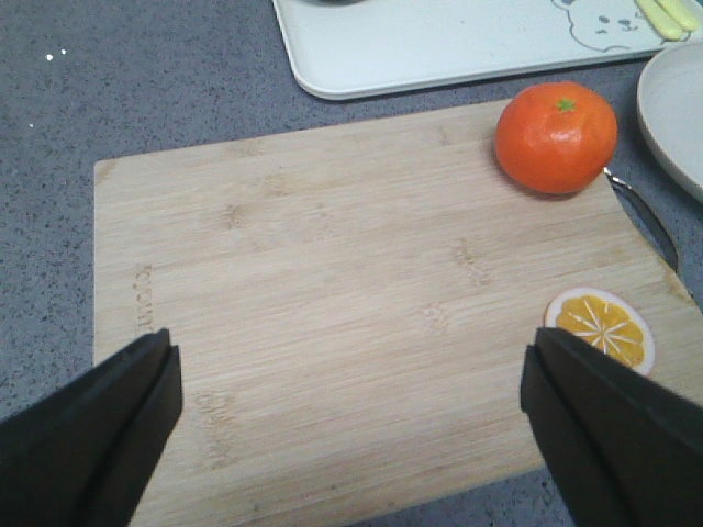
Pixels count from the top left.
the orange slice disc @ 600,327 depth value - 30.1 cm.
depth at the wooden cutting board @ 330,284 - 31.0 cm.
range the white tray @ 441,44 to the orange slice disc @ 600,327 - 27.2 cm.
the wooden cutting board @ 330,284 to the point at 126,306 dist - 11.1 cm.
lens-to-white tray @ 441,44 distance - 45.7 cm.
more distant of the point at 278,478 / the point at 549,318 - The point at 549,318.
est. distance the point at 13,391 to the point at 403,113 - 30.5 cm.
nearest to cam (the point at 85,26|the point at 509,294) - The point at 509,294.
